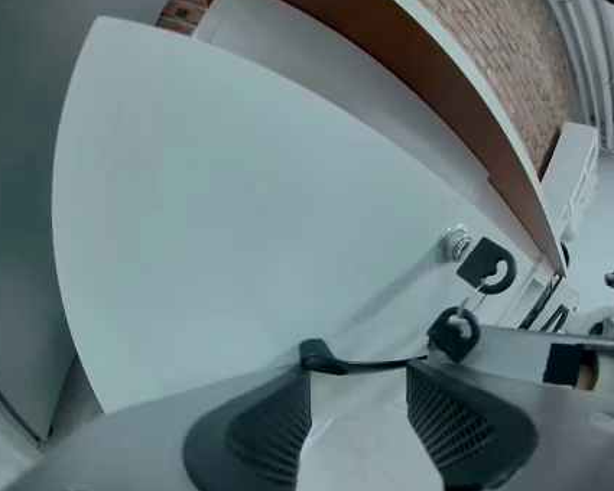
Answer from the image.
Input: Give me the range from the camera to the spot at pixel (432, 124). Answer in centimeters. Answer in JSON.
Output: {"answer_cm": 16.0}
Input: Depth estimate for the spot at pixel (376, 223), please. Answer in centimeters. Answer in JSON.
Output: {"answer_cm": 18.3}
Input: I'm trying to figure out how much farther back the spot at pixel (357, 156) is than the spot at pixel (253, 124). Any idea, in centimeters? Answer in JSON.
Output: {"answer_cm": 2.5}
